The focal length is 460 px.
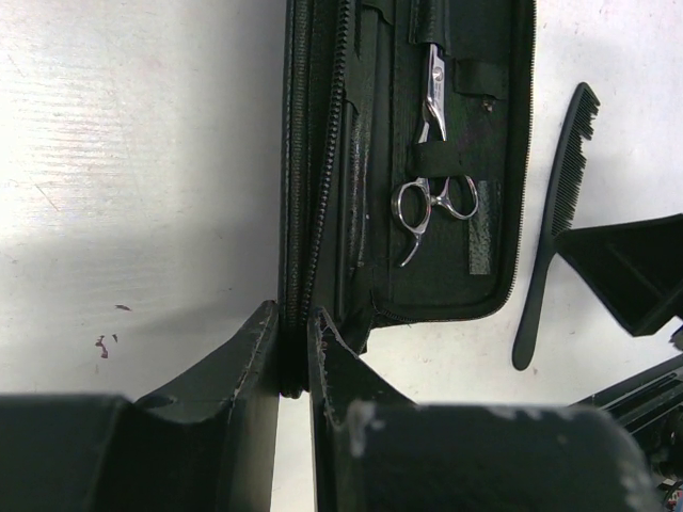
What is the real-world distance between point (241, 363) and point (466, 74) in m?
0.212

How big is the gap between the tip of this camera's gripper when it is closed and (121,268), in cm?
7.1

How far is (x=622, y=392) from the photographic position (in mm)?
412

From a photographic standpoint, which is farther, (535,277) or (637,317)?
(535,277)

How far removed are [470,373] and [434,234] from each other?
3.94 inches

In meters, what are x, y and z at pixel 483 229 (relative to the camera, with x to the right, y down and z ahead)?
(0.080, -0.015, 0.267)

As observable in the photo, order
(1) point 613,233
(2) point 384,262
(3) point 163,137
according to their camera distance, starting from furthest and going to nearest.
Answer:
(1) point 613,233 → (2) point 384,262 → (3) point 163,137

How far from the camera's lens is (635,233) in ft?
0.844

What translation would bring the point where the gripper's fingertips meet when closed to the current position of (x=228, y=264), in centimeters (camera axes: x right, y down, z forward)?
(-3.2, -1.5, 4.4)

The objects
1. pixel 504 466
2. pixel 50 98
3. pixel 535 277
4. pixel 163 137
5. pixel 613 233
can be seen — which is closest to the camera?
pixel 504 466

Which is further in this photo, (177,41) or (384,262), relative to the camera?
(384,262)

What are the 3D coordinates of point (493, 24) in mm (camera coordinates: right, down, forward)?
(82, -126, 256)

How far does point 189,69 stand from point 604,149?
12.60 inches

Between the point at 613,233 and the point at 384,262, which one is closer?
the point at 384,262

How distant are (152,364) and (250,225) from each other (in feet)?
0.227

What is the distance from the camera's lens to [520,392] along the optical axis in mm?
323

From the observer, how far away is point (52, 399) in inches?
1.27

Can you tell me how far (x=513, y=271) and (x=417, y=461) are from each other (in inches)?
10.56

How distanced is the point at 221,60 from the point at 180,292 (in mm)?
96

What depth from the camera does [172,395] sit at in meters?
0.075

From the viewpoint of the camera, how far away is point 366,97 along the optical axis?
0.203 metres

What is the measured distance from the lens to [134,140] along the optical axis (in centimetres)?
16.7

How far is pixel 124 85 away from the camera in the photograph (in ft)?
0.539

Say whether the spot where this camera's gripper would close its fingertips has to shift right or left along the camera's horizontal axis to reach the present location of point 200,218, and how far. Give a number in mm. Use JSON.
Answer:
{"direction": "left", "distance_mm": 42}

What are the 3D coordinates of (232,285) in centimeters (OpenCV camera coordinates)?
(-4.7, 1.3, 19.4)

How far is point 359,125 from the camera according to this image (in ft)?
0.650

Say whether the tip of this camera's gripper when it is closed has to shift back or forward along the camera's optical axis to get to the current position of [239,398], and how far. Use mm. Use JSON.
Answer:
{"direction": "back", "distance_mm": 75}
